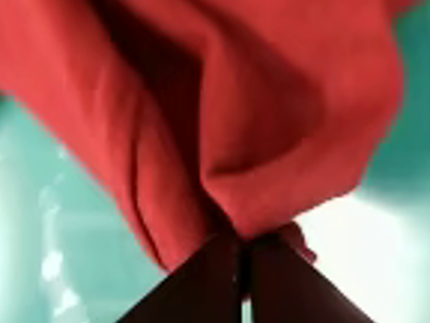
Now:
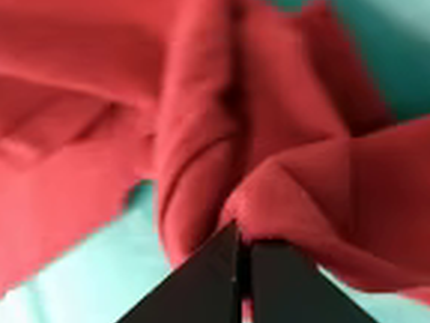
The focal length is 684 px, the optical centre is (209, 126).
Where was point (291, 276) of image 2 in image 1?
on the gripper
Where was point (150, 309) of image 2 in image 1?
on the gripper
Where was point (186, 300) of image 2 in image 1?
on the gripper
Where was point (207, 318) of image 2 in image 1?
on the gripper
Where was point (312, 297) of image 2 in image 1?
on the gripper
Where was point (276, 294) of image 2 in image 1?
on the gripper
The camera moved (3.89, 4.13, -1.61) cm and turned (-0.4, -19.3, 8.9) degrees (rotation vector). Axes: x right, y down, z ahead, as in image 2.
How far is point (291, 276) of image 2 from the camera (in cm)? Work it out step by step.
In image 1: it moves with the camera, so can't triangulate
Depth by eye ~ 12.7 cm
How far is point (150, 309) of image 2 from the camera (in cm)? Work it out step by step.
In image 1: it moves with the camera, so can't triangulate
Depth by eye ~ 11.6 cm
